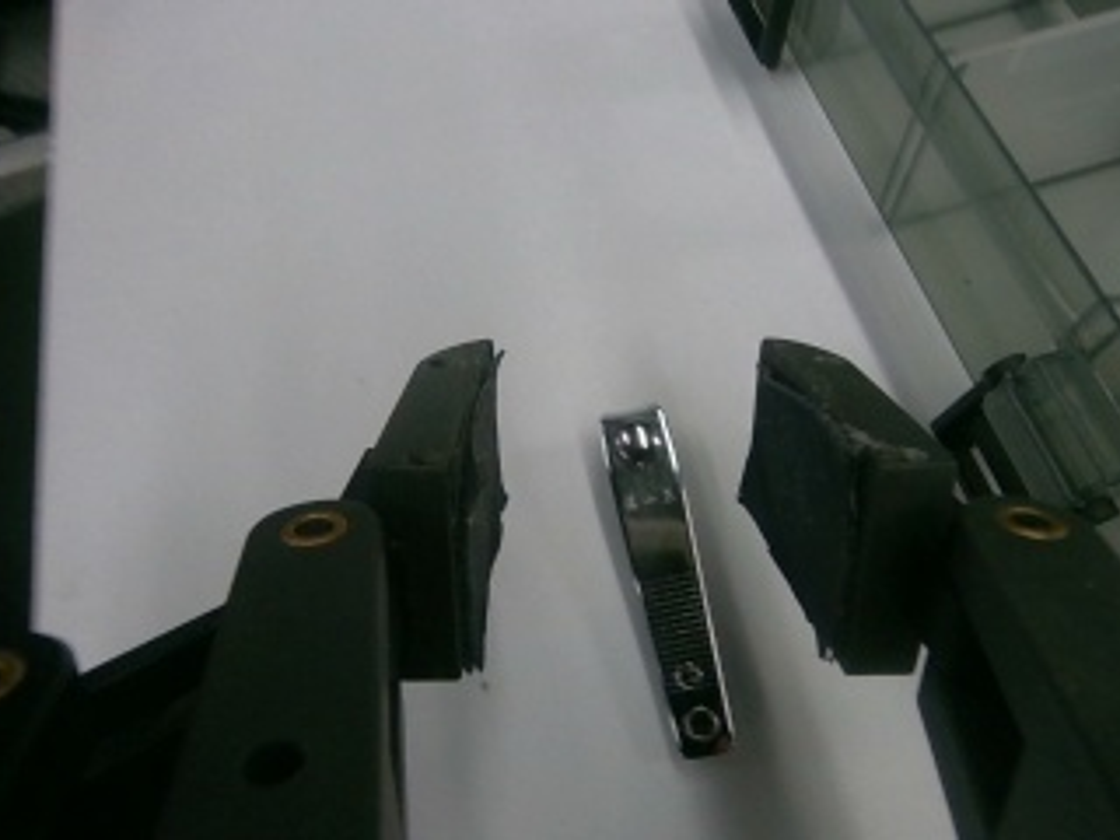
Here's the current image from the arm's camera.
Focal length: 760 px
depth at the chrome nail clipper: 12.4 centimeters
the chrome nail clipper tip-to-tip length: 5.5 centimeters
